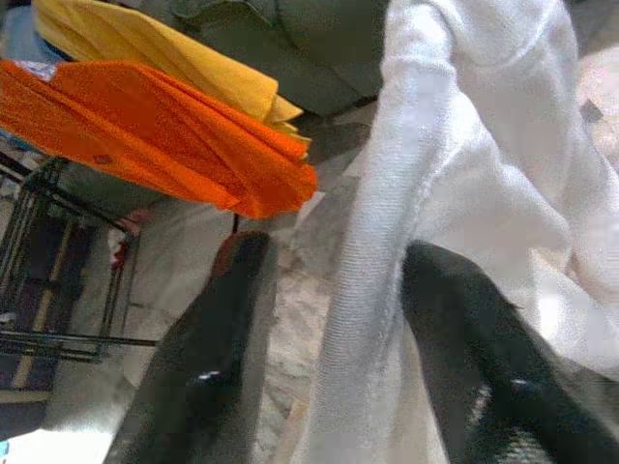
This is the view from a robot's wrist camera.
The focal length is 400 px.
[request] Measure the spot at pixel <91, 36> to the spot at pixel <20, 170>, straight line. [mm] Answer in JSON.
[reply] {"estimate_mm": 822}
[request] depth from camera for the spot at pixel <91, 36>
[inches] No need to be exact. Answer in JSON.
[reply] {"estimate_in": 26}
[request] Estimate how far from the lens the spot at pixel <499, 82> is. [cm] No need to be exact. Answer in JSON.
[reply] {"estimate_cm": 12}
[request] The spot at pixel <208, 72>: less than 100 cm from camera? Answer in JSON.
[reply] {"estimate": true}
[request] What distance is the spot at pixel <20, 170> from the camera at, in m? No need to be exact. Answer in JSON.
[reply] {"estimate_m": 1.25}
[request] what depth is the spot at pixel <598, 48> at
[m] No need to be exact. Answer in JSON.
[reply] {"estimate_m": 0.79}
